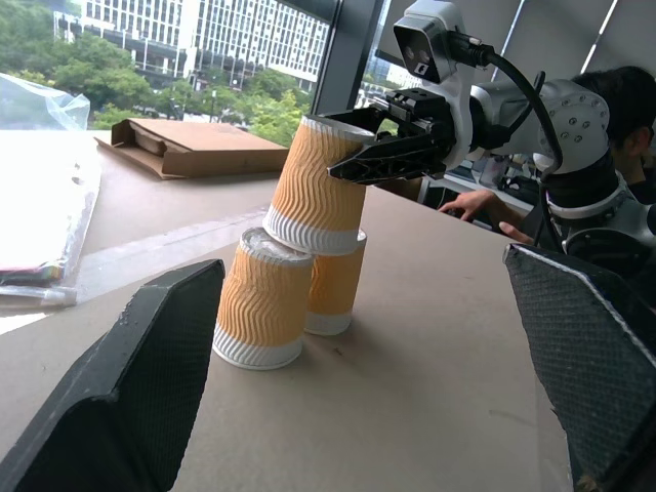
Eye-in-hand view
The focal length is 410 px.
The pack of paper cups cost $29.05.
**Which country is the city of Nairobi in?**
Kenya

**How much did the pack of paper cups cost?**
The pack of paper cups cost $29.05.

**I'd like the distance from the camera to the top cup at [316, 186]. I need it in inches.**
The top cup at [316, 186] has a depth from the camera of 10.5 inches.

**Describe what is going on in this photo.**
A robot arm's gripper is holding an orange and white ribbed cup on top of two similar cups on a table. A flat cardboard box and a clear plastic bag are also on the table, and a person is partly visible behind the arm. Trees and large buildings can be seen through the window.

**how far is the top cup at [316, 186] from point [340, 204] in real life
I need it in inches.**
The Euclidean distance from point [340, 204] to the top cup at [316, 186] measures 0.8 inches.

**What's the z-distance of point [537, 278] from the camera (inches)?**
Along the camera's viewing axis, point [537, 278] is 3.3 inches out.

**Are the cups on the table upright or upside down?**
The cups are upside down.

